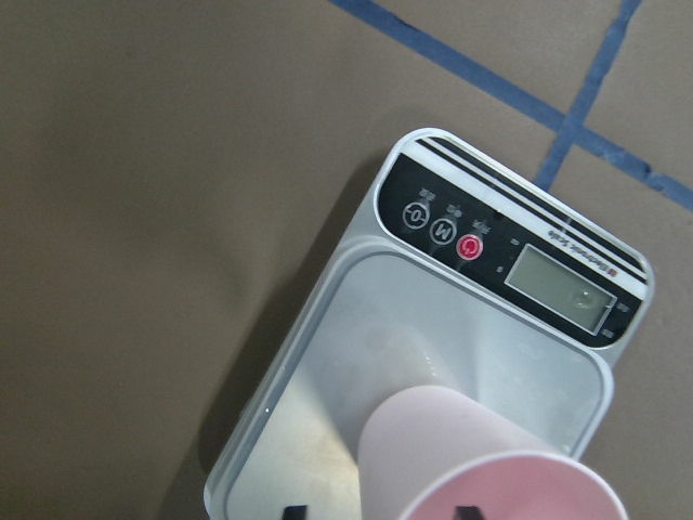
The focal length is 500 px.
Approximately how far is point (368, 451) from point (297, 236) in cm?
9.9

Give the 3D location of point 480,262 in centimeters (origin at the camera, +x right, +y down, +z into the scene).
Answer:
(6.1, 0.0, 22.9)

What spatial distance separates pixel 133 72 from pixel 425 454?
19.4cm

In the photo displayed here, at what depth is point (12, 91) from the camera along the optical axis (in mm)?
212

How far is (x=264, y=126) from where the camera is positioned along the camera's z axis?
0.227 meters

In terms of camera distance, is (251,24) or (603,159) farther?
(603,159)

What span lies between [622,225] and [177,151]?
22.1 centimetres

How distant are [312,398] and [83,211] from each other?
129 millimetres

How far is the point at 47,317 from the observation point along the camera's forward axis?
8.82 inches

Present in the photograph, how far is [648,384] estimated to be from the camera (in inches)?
10.69

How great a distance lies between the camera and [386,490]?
0.163 meters

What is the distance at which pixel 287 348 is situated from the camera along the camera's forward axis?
8.56 inches

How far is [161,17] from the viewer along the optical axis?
0.216 metres

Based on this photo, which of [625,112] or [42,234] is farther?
[625,112]

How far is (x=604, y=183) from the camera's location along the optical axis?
0.831ft

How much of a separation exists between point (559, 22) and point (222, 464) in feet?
0.842

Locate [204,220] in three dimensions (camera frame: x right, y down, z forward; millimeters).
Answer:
(-65, -19, 228)

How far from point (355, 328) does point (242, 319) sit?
5.6 cm

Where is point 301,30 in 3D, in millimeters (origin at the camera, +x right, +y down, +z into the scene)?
(-20, -103, 224)

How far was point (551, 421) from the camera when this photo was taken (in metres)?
0.235
